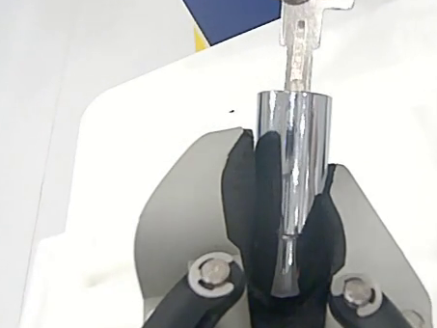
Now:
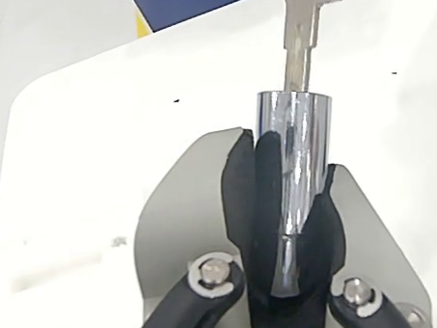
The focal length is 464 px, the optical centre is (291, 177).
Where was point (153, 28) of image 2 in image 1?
[210, 42]
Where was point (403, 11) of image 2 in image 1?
out of view
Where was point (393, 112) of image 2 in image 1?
out of view
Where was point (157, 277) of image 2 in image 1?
on the gripper
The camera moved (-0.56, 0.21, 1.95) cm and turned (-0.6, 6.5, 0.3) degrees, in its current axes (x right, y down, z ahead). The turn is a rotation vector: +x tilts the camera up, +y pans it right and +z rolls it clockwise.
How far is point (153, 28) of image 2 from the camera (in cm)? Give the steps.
Match in image 1: (210, 42)
Lens distortion: small
Corrected for the turn = (210, 42) rotated by (0.6, -6.5, -0.3) degrees = (153, 34)
Parallax in y = 34 − 28 = 6 px, too small to triangulate
Depth by eye ≈ 71.3 cm
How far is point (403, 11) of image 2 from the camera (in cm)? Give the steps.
Match in image 1: out of view, so can't triangulate
Depth by eye ≈ 54.9 cm
